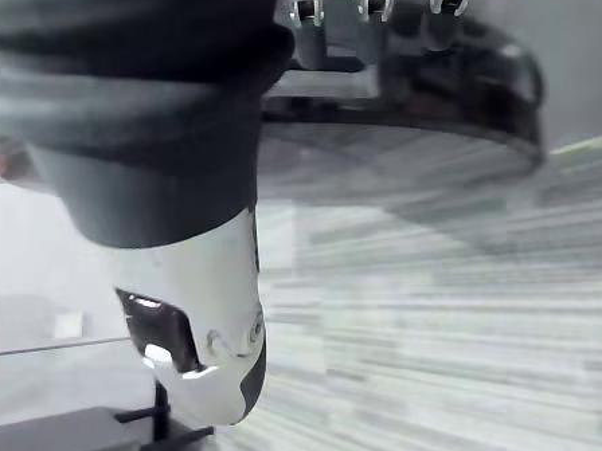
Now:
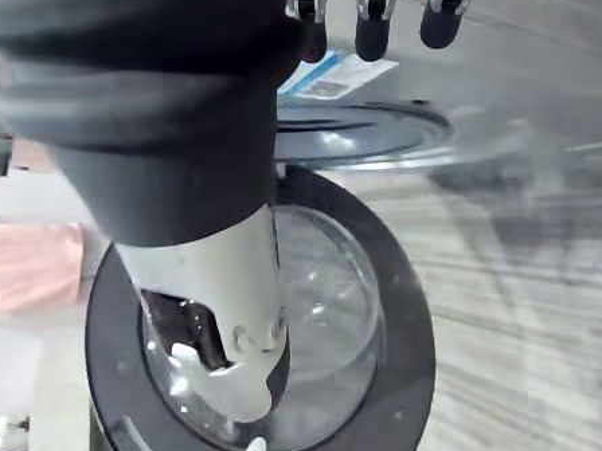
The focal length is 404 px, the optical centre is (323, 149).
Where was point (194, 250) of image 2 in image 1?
on the gripper
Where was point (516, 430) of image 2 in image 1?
out of view
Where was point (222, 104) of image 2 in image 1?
on the gripper
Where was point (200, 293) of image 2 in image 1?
on the gripper
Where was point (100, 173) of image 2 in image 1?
on the gripper
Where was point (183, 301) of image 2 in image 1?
on the gripper
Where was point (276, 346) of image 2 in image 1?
on the gripper
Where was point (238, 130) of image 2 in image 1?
on the gripper
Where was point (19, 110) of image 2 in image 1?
on the gripper
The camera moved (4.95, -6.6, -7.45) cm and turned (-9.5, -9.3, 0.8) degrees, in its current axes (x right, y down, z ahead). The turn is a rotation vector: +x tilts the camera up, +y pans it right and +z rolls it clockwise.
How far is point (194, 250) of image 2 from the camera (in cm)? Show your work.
Same point in image 1: it moves with the camera, so can't triangulate
Estimated depth: about 8.0 cm
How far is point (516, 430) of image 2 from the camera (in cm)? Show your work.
Same point in image 1: out of view, so can't triangulate
Estimated depth: about 66.1 cm
